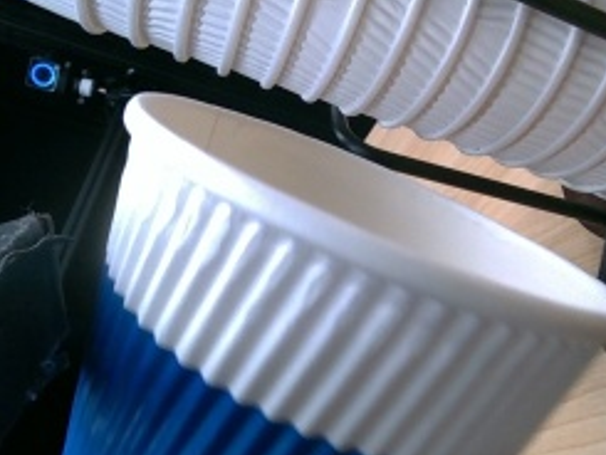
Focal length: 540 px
- I want to know how far the spot at (312, 8) is from the camera. Write numbers in words.
- Fifteen centimetres
- Depth reading at the spot at (100, 330)? Write numbers in words.
- Six centimetres
- In the actual world, the spot at (312, 8) is how far from the spot at (424, 95)? Write numbers in words.
- Four centimetres
- How far is the spot at (533, 184) from where the picture was taken? Write numbers in words.
- Twenty-nine centimetres
- Could you tell me how far apart the spot at (352, 263) and the spot at (58, 152) really are? Write numbers in words.
- One hundred forty-two centimetres
- So how far away from us is the spot at (424, 95) in this picture? Write numbers in words.
- Seventeen centimetres
